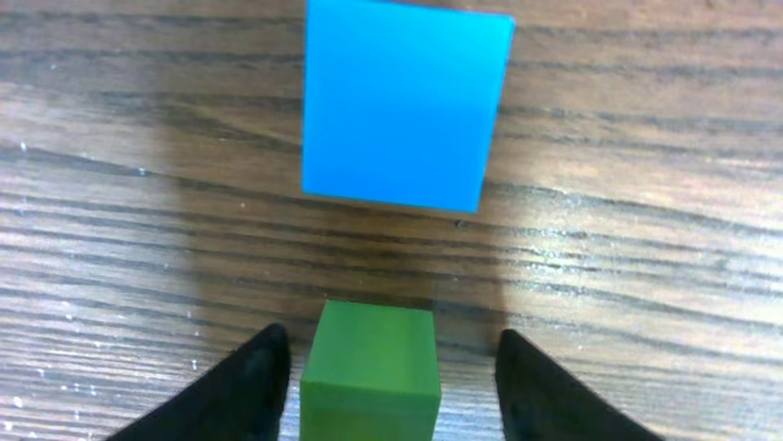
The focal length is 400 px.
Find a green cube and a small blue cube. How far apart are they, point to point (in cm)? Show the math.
Green cube: pixel (371, 379), depth: about 7.2 cm
Small blue cube: pixel (406, 65), depth: about 5.2 cm
Offset across the image: about 4.9 cm
Depth offset = 7.2 - 5.2 = 2.0 cm
Total distance = sqrt(offset across the image^2 + depth offset^2) = sqrt(4.9^2 + 2.0^2) = 5.3 cm
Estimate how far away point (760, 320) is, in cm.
9.4
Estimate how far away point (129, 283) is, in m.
0.10
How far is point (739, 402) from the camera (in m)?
0.10
